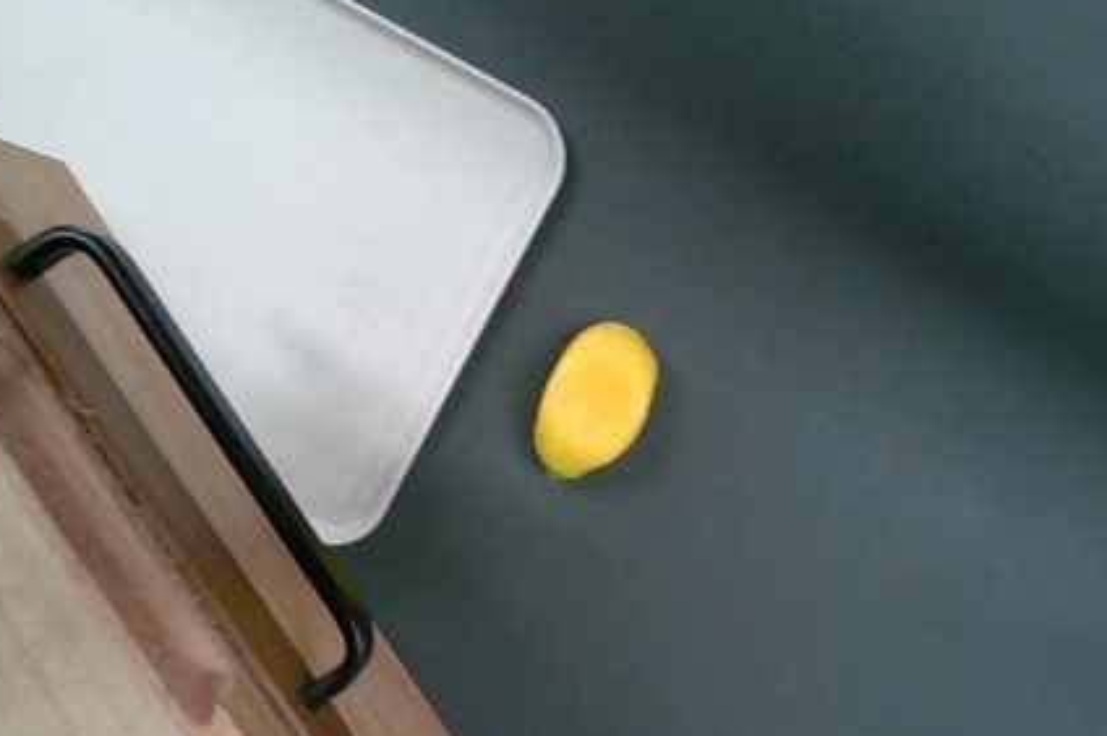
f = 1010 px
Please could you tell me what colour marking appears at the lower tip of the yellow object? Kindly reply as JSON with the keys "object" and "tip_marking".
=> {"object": "yellow object", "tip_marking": "green"}
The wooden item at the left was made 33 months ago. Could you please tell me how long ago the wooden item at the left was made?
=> It was made 33 months ago.
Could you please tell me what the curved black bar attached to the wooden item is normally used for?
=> It is normally used for gripping the item to pull, lift or carry it.
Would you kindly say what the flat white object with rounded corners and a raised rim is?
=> It is a white tray.
Report the depth value at the tray at pixel x=270, y=191.
=> 0.552m
Judging by the image, how wide do you think the small yellow fruit at pixel x=596, y=403 is?
=> 0.057m
